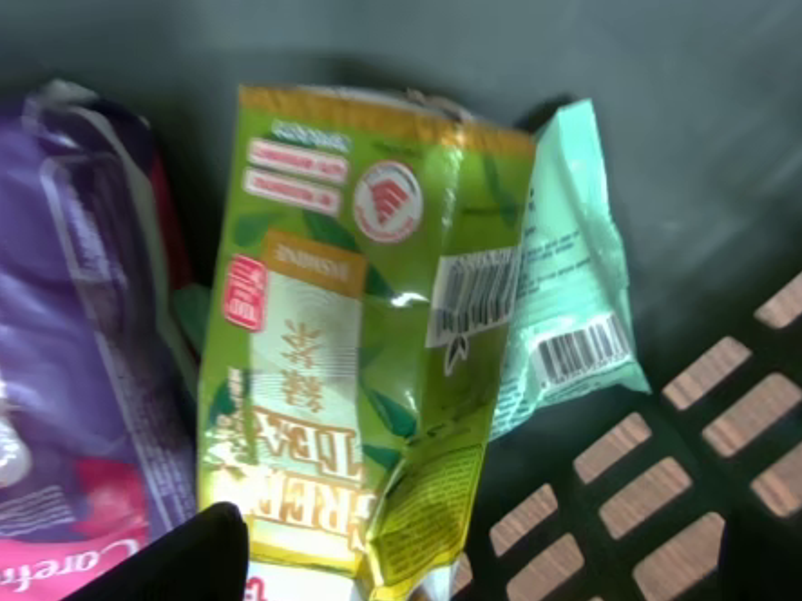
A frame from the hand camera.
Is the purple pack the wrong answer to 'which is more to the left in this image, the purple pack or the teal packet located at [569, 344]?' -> no
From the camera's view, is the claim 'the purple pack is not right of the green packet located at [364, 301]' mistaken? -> no
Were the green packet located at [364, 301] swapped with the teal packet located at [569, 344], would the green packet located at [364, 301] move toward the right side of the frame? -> yes
